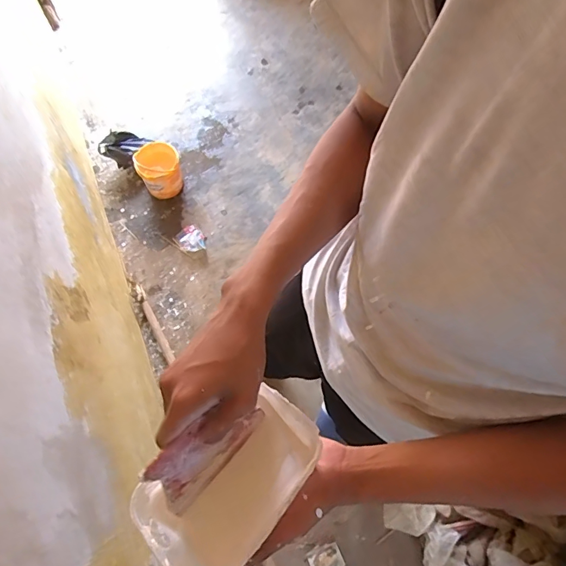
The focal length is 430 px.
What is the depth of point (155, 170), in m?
1.57
